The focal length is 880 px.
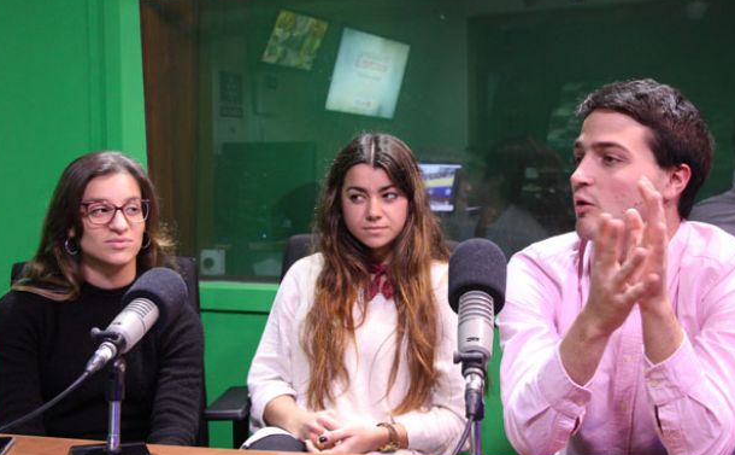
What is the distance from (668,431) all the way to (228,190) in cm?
230

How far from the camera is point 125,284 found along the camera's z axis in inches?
95.4

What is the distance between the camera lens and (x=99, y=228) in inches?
92.1

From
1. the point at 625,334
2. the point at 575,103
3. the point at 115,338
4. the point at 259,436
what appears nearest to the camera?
the point at 115,338

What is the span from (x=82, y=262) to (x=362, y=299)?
78 cm

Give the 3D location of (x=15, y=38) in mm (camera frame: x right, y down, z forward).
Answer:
(-1326, -712, 3298)

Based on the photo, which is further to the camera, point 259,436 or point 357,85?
point 357,85

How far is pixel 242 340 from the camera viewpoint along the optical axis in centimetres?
320

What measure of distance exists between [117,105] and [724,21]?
6.99 ft

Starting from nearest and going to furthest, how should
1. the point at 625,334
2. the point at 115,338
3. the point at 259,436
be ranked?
the point at 115,338 → the point at 625,334 → the point at 259,436

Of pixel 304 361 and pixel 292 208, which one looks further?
pixel 292 208

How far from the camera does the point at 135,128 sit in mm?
3297

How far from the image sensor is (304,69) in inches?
132

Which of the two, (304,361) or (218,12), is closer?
(304,361)

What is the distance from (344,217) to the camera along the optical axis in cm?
251

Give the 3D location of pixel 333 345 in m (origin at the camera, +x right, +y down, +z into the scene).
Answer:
(-0.09, 0.32, 2.35)

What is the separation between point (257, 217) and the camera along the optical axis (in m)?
3.45

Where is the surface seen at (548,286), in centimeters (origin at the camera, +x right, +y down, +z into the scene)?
(37, 12, 181)

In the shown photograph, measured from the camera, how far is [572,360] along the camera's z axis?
1486 millimetres

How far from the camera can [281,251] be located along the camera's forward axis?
11.2 ft

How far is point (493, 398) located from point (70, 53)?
6.52ft

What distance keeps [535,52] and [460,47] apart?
27cm

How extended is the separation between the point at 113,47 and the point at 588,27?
1.70 metres
